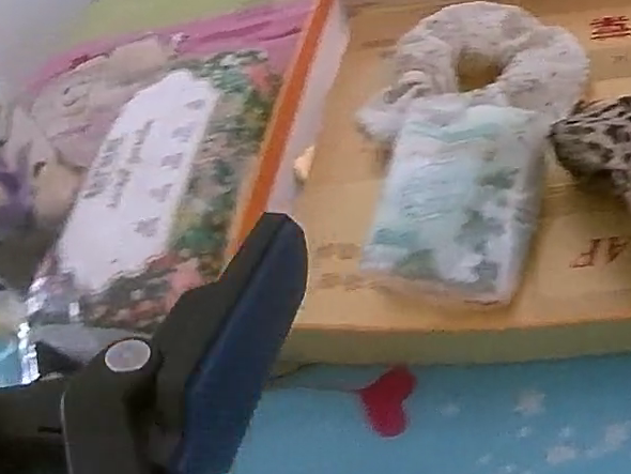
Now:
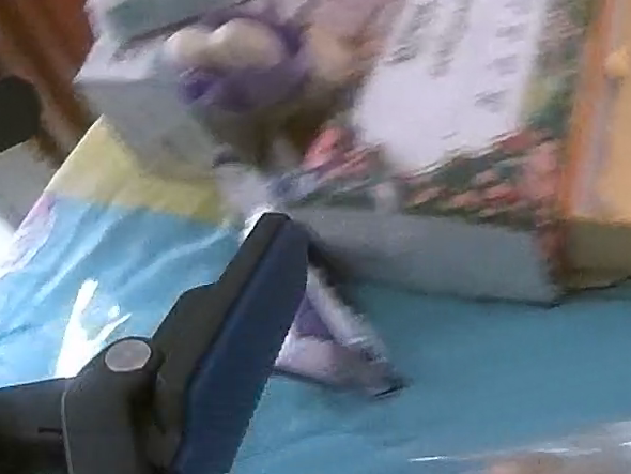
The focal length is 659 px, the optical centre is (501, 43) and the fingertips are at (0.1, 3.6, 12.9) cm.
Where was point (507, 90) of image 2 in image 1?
[160, 215]
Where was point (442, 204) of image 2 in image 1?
[110, 319]
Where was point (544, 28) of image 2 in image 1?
[200, 152]
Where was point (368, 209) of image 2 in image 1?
[68, 324]
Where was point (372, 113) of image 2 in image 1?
[69, 243]
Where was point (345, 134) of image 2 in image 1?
[54, 262]
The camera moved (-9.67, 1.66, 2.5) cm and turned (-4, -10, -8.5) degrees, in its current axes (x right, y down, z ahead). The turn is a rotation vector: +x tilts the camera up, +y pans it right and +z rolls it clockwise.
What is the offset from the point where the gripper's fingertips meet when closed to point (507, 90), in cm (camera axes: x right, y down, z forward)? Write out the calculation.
Match in image 1: (160, 215)
Lens distortion: too large to triangulate
Depth by eye ≈ 21.4 cm
Right of the camera = (x - centre x) · depth / focal length = (507 - 501) · 21.4 / 659 = 0.2 cm
Down from the camera = (y - centre y) · depth / focal length = (90 - 43) · 21.4 / 659 = 1.5 cm
Offset = (right, down, depth) - fingertips = (0.2, 1.5, 21.4) - (0.1, 3.6, 12.9) = (0.1, -2.1, 8.5) cm
Would the fingertips close on that exact spot? no
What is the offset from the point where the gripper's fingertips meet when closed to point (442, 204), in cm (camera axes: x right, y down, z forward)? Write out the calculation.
Match in image 1: (110, 319)
Lens distortion: too large to triangulate
Depth by eye ≈ 18.9 cm
Right of the camera = (x - centre x) · depth / focal length = (442 - 501) · 18.9 / 659 = -1.7 cm
Down from the camera = (y - centre y) · depth / focal length = (204 - 43) · 18.9 / 659 = 4.6 cm
Offset = (right, down, depth) - fingertips = (-1.7, 4.6, 18.9) - (0.1, 3.6, 12.9) = (-1.8, 1.0, 6.0) cm
Would the fingertips close on that exact spot? no
